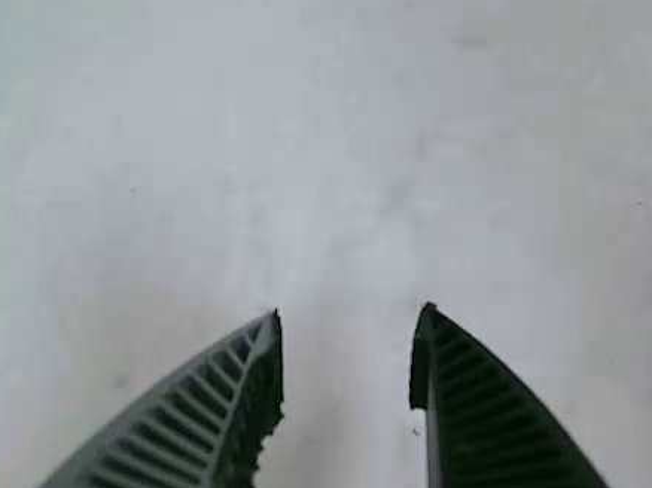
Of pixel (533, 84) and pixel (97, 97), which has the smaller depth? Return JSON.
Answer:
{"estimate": "pixel (533, 84)"}
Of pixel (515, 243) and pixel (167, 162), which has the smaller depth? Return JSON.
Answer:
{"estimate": "pixel (515, 243)"}
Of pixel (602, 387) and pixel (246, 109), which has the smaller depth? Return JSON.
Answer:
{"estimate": "pixel (602, 387)"}
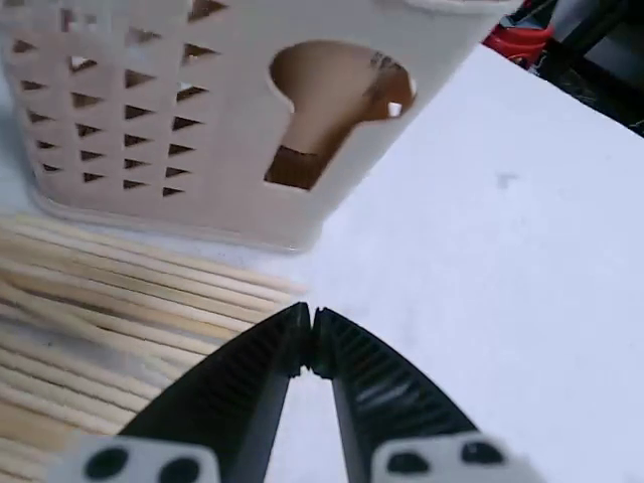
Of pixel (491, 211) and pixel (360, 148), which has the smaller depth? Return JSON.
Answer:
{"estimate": "pixel (360, 148)"}
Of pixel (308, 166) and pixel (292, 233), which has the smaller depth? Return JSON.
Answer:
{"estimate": "pixel (308, 166)"}
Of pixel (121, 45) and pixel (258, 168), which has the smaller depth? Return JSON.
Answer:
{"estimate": "pixel (121, 45)"}
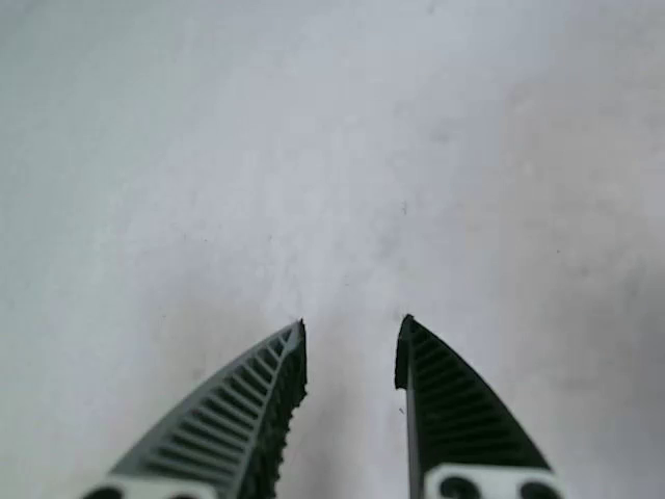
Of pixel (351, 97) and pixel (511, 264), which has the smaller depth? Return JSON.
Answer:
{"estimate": "pixel (511, 264)"}
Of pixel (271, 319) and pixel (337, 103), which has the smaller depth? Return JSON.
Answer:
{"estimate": "pixel (271, 319)"}
